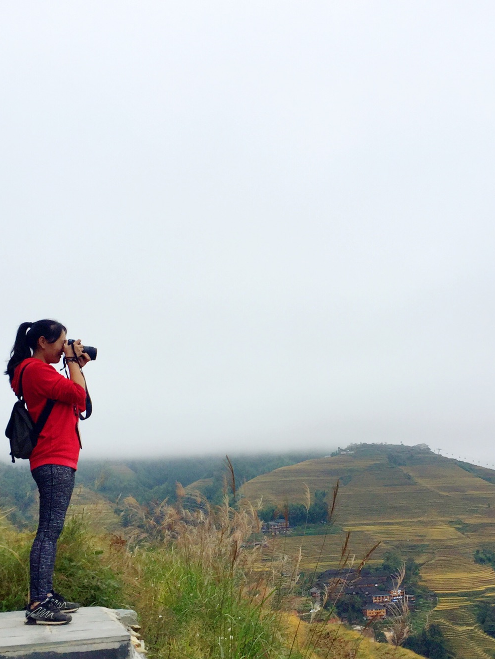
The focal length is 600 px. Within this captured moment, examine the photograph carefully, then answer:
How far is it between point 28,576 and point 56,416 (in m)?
1.63

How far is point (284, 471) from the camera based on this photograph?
40986 mm

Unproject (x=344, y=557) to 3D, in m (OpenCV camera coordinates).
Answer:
(0.63, 1.50, 3.81)

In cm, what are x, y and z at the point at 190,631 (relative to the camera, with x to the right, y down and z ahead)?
(-42, 225, 431)

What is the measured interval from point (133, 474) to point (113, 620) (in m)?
11.1

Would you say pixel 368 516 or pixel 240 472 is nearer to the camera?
pixel 240 472

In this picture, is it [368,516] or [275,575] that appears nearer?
[275,575]

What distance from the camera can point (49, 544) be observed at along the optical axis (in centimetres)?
365

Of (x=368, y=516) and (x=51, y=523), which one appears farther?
(x=368, y=516)

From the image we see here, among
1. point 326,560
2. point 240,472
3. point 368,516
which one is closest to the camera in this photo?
point 326,560

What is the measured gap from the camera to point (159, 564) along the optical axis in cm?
586

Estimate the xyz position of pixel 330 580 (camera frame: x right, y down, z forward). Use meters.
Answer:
(0.55, 1.68, 3.88)

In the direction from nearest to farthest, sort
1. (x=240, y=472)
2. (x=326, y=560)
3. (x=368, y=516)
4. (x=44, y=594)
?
1. (x=44, y=594)
2. (x=326, y=560)
3. (x=240, y=472)
4. (x=368, y=516)

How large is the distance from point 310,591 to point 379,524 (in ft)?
159

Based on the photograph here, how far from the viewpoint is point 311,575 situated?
14.8ft

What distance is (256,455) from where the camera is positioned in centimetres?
3224

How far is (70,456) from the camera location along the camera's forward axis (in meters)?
3.78

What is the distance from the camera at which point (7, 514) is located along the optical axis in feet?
19.7

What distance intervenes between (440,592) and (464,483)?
36.7 meters

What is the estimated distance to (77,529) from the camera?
5233mm

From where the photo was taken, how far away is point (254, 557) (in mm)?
4996

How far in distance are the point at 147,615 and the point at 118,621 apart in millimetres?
1117

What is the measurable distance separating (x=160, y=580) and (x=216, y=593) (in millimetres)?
703
